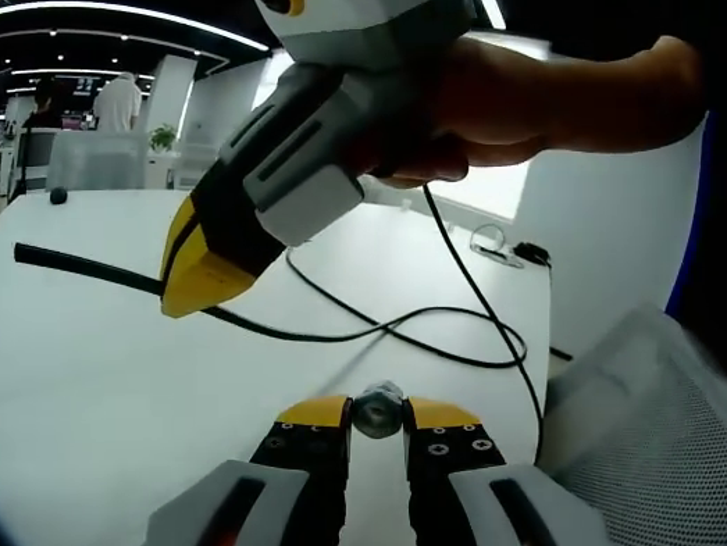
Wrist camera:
Let me know the depth of the spot at x=466, y=398. No need to be exact. -> 27 centimetres
I'm checking: the spot at x=159, y=438 further than 30 centimetres from the camera? (yes/no) -> No
How far is the spot at x=163, y=132 to the spot at x=173, y=471? No need to be exact. -> 404 centimetres
How far back from the lens is the spot at x=163, y=132? No need to be exact. -> 276 centimetres
Guess how far the spot at x=510, y=54 is from the lens. No need to be exact. -> 9 centimetres
Of the spot at x=480, y=271 and the spot at x=173, y=471, is the latter farther from the camera? (yes/no) -> No
